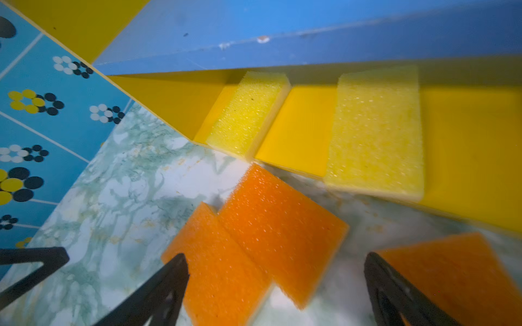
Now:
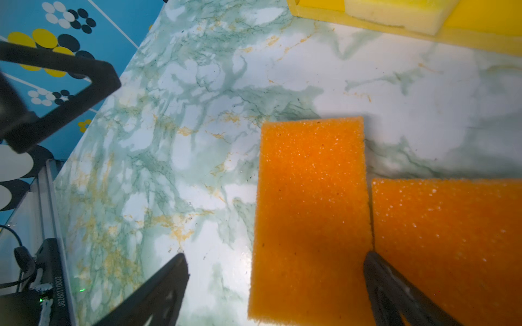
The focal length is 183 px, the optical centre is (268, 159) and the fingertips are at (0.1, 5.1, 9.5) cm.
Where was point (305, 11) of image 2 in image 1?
[198, 143]
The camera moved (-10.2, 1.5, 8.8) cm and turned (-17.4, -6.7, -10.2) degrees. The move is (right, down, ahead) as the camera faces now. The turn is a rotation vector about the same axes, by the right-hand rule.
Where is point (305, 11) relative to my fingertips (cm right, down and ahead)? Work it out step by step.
Match in image 1: (198, 143)
Lens distortion: small
With the camera's turn undone = (198, 143) rotated by (17.4, 6.7, 10.2) degrees = (226, 74)
Disparity in x = 226 − 305 = -79 px
Pixels from centre = 226 − 268 = -42 px
Depth = (focal length × move right − pixels from centre × move ahead) ÷ disparity = (183 × (-10.2) − (-42) × 8.8) ÷ (-79) = (-1866.6 − (-369.6)) ÷ (-79) = -1497 ÷ (-79) = 18.9 cm
Right of the camera ≈ 3.8 cm
Down from the camera ≈ -14.3 cm
From the fingertips = (right, down, depth) − fingertips = (3.8, -14.3, 18.9) − (0.1, 5.1, 9.5) = (3.7, -19.4, 9.4) cm
Would closing now pinch that exact spot? no
